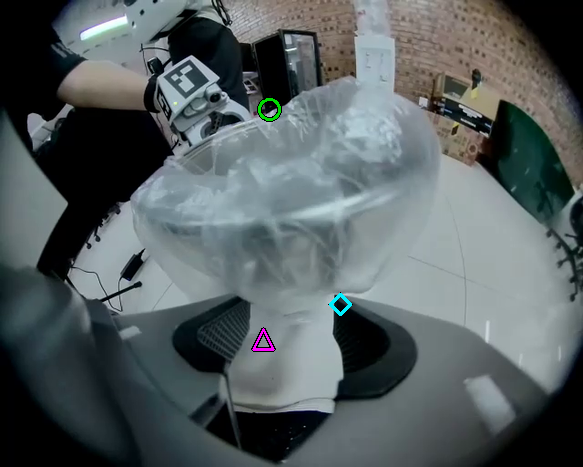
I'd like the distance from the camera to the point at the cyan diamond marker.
3.0 inches
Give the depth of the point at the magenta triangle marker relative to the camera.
9.5 inches
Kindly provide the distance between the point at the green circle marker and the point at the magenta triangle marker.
77.9 inches
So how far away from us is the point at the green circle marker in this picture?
52.0 inches
